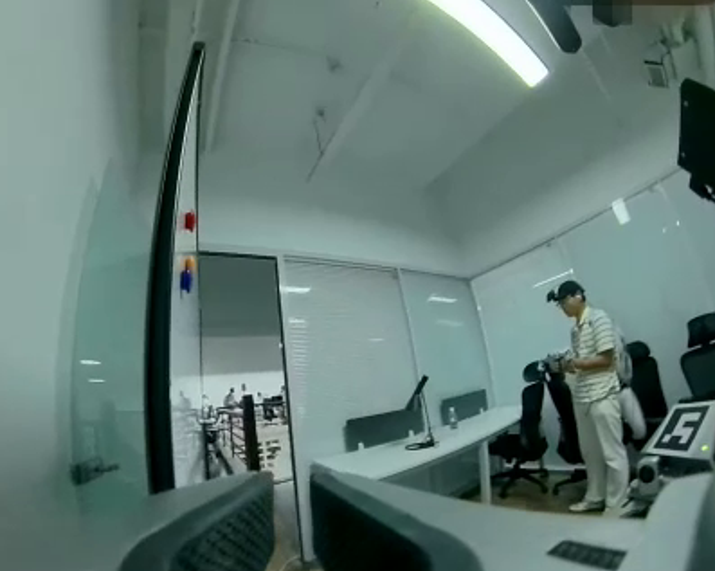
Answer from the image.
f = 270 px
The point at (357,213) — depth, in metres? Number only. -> 2.53
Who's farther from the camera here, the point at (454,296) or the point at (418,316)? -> point at (454,296)
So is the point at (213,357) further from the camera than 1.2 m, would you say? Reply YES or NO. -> YES
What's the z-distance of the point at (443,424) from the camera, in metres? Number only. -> 2.18
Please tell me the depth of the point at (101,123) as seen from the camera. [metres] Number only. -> 0.86
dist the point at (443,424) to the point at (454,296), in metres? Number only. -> 1.27
